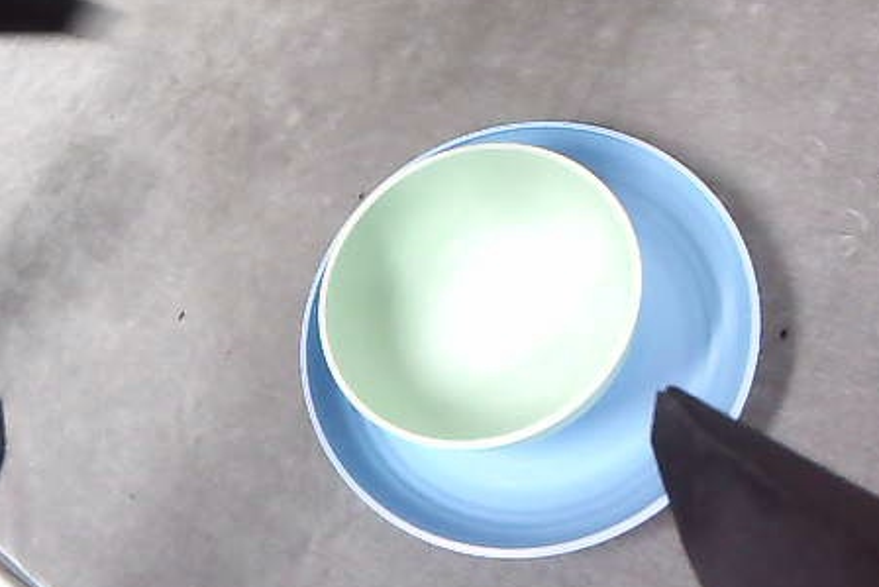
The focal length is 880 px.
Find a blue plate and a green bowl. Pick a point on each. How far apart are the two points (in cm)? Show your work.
Blue plate: at (562, 491), depth ≈ 35.7 cm
Green bowl: at (483, 281), depth ≈ 41.8 cm
Offset across the image ≈ 8.2 cm
Depth offset = 41.8 - 35.7 = 6.1 cm
Distance = √(offset across the image² + depth offset²) = √(8.2² + 6.1²) = 10.2 cm
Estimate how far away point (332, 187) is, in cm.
49.1
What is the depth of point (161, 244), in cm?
52.6
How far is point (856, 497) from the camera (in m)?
0.090
